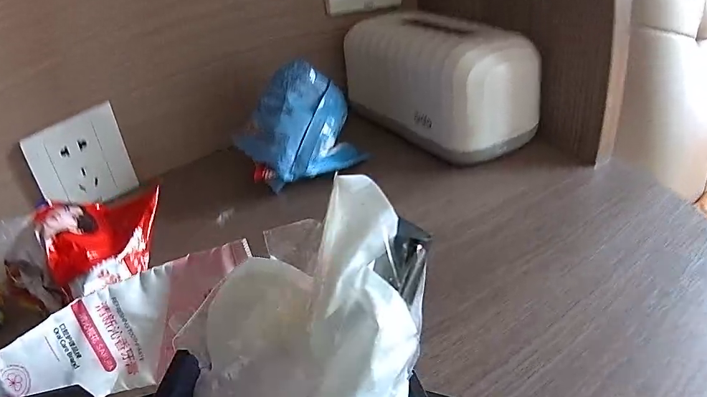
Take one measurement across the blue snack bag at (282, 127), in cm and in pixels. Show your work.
Actual size ≈ 8.9 cm
Edge pixels: (236, 146), (345, 104)
Size in pixels = sqrt((345 - 236)^2 + (146 - 104)^2) = 117 px
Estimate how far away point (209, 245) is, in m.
0.30
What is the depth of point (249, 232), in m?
0.30
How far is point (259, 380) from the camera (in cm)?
9.8
